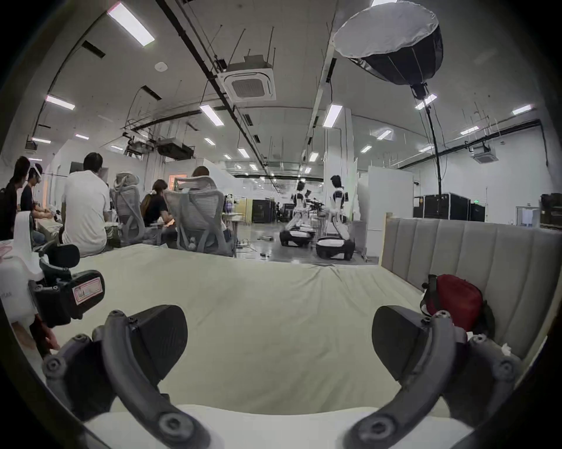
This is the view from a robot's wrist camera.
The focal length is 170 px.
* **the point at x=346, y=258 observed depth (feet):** 9.0
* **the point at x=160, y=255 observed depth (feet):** 3.0
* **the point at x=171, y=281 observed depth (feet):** 2.0
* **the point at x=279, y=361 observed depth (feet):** 1.0
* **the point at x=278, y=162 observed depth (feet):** 25.6
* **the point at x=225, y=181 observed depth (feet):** 23.3
